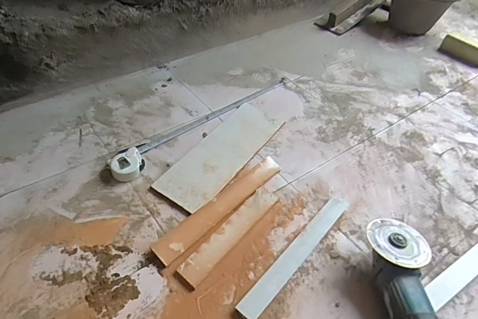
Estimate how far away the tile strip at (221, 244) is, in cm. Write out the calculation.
Endpoints: (271, 192), (184, 280)
Physical size ~ 24.6 cm
Apparent size = sqrt((271 - 184)**2 + (280 - 192)**2) = 124 px
Focal length ~ 340 px
Depth = focal length * physical size / apparent size = 340 * 24.6 / 124 = 67.5 cm
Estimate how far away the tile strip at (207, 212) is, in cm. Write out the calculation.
Endpoints: (157, 257), (273, 160)
Physical size ~ 31.5 cm
Apparent size = sqrt((273 - 157)**2 + (257 - 160)**2) = 151 px
Depth = focal length * physical size / apparent size = 340 * 31.5 / 151 = 70.9 cm
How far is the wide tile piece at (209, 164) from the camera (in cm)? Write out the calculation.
Endpoints: (170, 200), (265, 116)
Physical size ~ 30.7 cm
Apparent size = sqrt((265 - 170)**2 + (200 - 116)**2) = 127 px
Depth = focal length * physical size / apparent size = 340 * 30.7 / 127 = 82.2 cm
